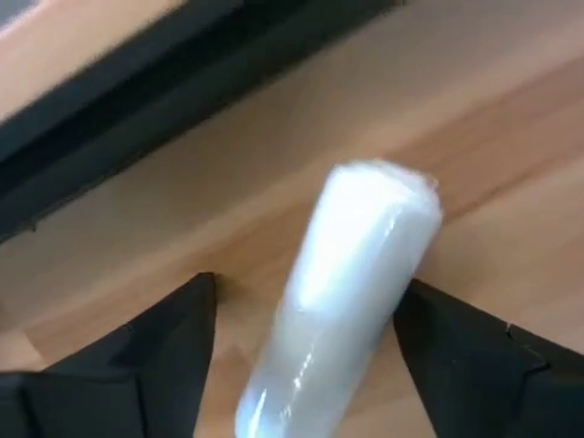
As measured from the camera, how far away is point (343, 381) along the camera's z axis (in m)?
0.097

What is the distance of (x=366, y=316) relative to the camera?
9.1 cm

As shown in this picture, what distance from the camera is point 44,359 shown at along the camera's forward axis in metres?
0.111

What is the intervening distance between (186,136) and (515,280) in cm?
8.8

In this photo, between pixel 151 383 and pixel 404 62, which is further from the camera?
pixel 404 62

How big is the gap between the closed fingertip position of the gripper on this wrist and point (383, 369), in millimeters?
31

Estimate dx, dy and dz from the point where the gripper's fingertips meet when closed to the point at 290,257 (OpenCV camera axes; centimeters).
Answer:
(-0.4, -1.0, -0.6)

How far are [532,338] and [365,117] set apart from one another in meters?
0.055

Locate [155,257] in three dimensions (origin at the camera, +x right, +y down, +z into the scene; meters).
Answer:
(-0.036, 0.010, 0.102)

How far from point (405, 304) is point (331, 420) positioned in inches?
1.39

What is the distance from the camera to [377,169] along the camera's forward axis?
90 millimetres

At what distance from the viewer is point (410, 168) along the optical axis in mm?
94

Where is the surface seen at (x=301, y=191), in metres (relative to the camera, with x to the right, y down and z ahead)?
(0.002, -0.007, 0.097)

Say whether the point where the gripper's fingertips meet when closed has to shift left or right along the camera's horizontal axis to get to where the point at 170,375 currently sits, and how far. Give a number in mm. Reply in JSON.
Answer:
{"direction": "left", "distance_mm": 25}

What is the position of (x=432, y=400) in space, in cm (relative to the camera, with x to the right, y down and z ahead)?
(3.0, 3.9, 8.6)

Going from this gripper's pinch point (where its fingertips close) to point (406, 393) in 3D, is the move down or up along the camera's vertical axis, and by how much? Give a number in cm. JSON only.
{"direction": "down", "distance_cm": 3.0}

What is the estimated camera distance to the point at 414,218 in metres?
0.087

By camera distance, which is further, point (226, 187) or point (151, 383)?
point (226, 187)

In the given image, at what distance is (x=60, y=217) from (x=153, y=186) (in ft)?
0.088

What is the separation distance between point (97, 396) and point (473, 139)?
3.41 inches

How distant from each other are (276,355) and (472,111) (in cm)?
7.2

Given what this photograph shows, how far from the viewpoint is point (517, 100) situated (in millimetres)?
87

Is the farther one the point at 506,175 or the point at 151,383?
the point at 506,175

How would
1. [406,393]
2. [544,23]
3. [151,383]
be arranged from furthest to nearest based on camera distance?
[406,393] → [544,23] → [151,383]

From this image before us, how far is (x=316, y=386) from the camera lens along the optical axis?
9.5 cm

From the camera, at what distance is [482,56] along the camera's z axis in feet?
0.280

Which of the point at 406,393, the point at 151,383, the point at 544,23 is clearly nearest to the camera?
the point at 151,383
